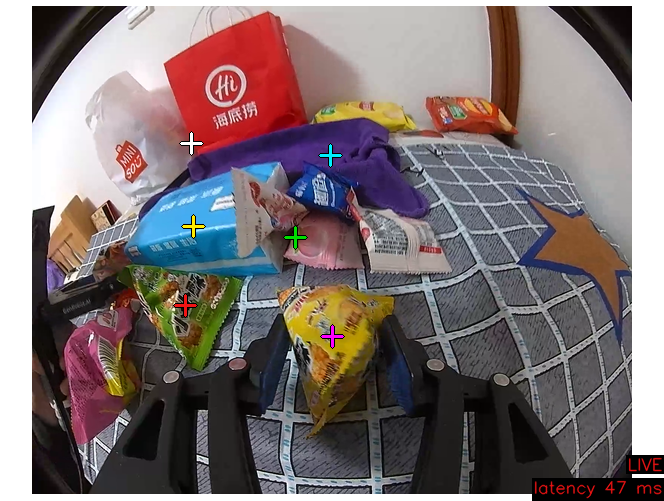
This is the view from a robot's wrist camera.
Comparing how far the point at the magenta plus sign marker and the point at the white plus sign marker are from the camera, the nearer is the point at the magenta plus sign marker.
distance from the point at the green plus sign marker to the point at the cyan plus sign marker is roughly 19.0cm
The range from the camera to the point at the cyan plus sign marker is 29.9cm.
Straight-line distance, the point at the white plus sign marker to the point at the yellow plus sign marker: 40.5cm.
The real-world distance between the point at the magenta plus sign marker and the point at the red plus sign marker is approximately 11.2cm.
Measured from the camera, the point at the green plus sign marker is 16.2cm away.
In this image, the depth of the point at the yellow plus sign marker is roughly 13.7cm.
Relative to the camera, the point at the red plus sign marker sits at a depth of 12.9cm.
